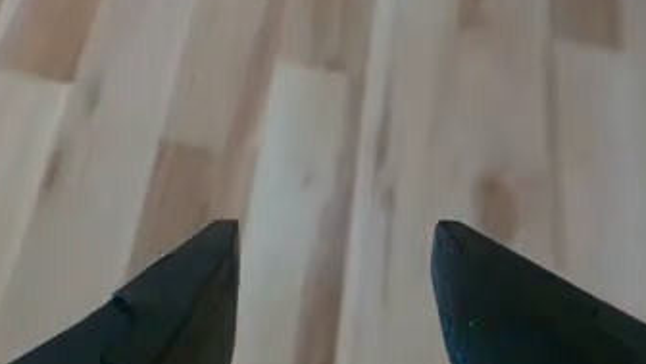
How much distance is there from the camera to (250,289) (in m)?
0.26

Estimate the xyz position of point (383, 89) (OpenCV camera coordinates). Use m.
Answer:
(0.028, -0.044, 0.297)

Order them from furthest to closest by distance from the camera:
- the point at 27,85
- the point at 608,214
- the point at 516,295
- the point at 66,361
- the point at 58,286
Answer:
the point at 608,214 > the point at 27,85 > the point at 58,286 > the point at 516,295 > the point at 66,361

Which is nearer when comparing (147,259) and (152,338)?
(152,338)

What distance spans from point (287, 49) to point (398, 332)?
0.455 ft

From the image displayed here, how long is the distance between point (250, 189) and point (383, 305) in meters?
0.07

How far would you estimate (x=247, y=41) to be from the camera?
0.968ft

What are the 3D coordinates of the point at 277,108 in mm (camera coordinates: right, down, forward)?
(-21, -34, 285)

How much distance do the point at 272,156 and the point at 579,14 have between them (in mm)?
184

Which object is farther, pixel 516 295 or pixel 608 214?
pixel 608 214

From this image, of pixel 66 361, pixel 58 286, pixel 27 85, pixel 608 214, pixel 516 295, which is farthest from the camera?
pixel 608 214

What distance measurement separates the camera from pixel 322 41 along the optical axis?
301mm

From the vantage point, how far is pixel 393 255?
269mm

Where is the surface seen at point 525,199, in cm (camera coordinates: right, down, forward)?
(9.1, 0.7, 28.8)

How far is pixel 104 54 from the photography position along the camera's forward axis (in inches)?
11.06

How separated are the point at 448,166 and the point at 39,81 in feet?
0.62

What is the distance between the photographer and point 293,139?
0.921 ft

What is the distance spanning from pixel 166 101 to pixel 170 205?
4.9 centimetres

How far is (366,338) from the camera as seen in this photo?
0.839 feet

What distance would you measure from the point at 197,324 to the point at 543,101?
27.1cm

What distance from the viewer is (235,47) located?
293mm

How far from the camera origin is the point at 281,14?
30.3 centimetres

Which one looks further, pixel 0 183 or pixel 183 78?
pixel 183 78
